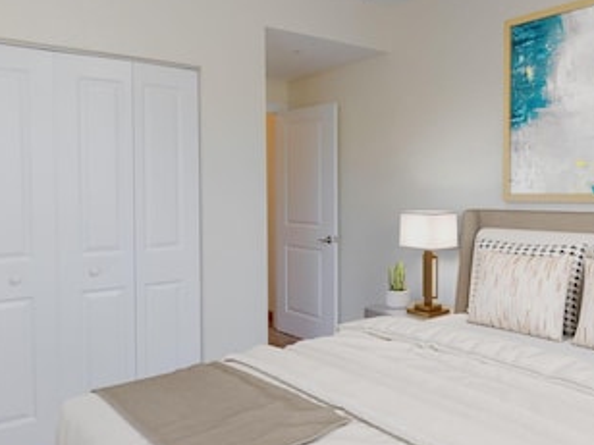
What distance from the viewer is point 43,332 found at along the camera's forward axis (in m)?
3.09

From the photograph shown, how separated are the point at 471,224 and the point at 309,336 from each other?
209 cm

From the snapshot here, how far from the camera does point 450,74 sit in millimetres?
3643

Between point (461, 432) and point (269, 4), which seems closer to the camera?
point (461, 432)

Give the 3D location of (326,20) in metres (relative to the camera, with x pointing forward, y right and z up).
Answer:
(3.85, 0.22, 1.40)

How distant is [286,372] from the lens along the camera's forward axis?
2.07 meters

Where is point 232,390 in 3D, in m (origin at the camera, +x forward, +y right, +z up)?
(1.97, -0.20, -0.56)

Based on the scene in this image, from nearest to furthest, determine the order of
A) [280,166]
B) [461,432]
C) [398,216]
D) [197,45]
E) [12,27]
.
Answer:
[461,432] < [12,27] < [197,45] < [398,216] < [280,166]

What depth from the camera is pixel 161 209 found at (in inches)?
132

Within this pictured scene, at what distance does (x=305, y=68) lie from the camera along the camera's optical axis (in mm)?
4778

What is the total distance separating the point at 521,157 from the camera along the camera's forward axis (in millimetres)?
3142

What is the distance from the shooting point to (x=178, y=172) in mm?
3399

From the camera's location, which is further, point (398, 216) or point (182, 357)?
point (398, 216)

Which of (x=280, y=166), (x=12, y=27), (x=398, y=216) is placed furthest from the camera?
(x=280, y=166)

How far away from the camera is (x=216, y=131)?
3.49m

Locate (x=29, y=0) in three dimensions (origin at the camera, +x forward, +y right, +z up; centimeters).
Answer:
(293, -128, 109)

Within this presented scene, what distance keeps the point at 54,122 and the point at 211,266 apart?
1152 mm

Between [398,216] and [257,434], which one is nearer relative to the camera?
[257,434]

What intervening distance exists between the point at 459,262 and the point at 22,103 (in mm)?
2521

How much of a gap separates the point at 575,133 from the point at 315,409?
211 centimetres

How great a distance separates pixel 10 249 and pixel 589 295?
2.74 meters

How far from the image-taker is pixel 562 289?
2.48 metres

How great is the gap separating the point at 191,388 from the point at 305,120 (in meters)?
3.32
